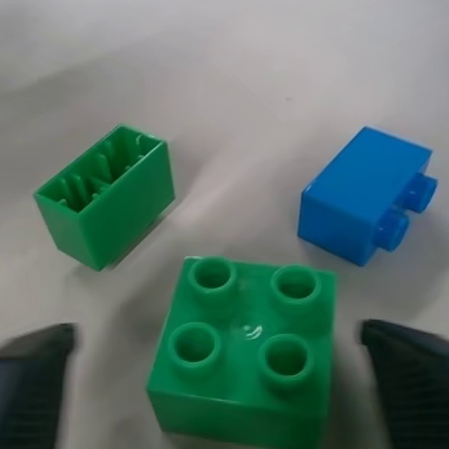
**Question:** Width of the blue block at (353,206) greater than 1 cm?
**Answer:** Yes.

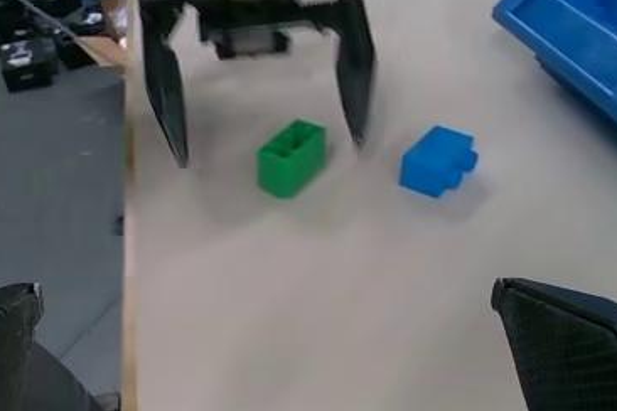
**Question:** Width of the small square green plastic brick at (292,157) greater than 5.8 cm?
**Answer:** No.

